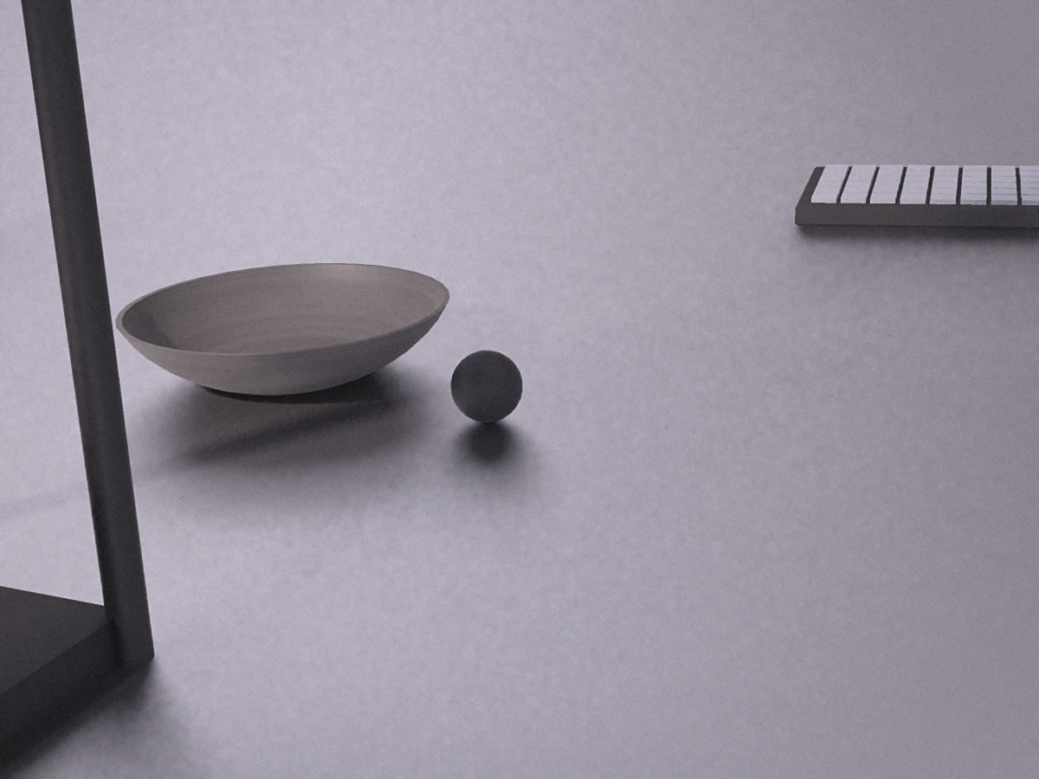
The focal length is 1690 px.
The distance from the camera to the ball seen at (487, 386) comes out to 75.4 cm.
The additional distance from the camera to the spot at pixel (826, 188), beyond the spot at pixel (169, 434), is 35.6 cm.
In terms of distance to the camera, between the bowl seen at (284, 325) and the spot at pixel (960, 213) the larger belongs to the spot at pixel (960, 213).
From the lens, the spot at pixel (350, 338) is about 89.5 cm away.
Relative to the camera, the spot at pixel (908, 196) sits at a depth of 109.8 cm.
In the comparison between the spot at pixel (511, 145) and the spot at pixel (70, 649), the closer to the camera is the spot at pixel (70, 649).
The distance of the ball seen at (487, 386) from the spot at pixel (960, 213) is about 45.2 cm.
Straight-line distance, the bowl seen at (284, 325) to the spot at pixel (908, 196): 43.4 cm.
